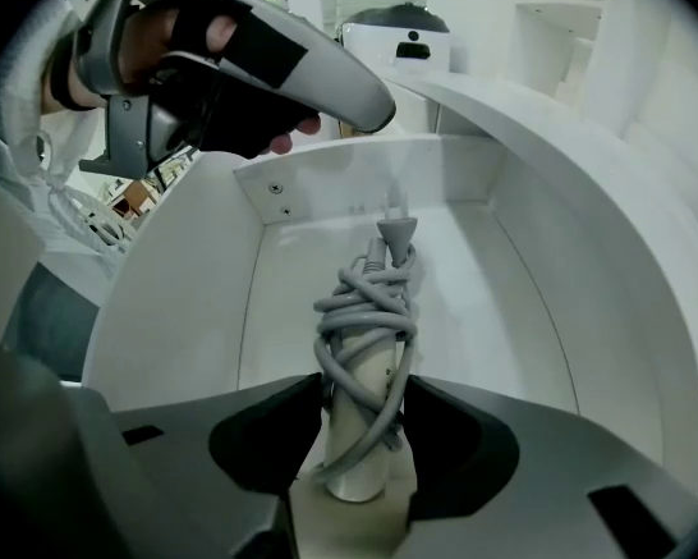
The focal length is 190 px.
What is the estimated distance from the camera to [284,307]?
6.74 inches

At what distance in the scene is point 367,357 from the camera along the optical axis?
8.4 cm

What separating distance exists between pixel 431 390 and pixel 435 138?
0.213m

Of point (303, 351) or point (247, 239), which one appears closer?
point (303, 351)

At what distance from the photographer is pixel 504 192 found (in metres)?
0.172

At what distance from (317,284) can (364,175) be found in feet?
0.398

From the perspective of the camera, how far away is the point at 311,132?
101 mm

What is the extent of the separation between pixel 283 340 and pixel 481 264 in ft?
0.648

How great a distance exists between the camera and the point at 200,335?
0.372ft

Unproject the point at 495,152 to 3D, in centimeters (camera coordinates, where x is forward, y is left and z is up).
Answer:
(15.8, -16.0, 14.4)

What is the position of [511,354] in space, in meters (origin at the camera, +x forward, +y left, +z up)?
(0.117, -0.129, -0.060)

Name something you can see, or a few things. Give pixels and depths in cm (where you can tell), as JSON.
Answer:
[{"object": "open white drawer", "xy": [340, 182], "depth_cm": 19.0}, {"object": "grey cord", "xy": [364, 308]}, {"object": "hair dryer", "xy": [361, 461]}]

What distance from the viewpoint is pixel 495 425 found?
0.037m

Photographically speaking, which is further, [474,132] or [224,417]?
[474,132]

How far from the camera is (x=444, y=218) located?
7.95 inches

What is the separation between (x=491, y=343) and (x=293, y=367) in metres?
0.160

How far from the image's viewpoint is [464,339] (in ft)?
0.434

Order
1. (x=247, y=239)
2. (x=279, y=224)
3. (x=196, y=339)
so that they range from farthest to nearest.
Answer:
(x=279, y=224)
(x=247, y=239)
(x=196, y=339)
